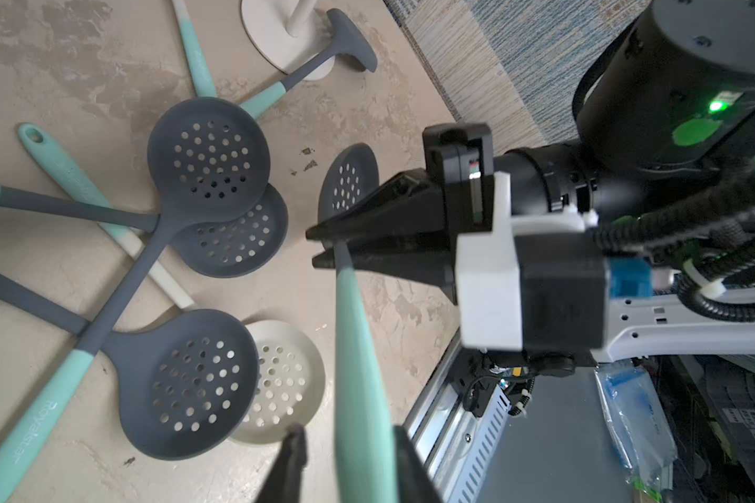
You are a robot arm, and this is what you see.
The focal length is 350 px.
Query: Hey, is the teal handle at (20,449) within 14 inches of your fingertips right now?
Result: Yes.
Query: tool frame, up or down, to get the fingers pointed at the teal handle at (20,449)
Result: Down.
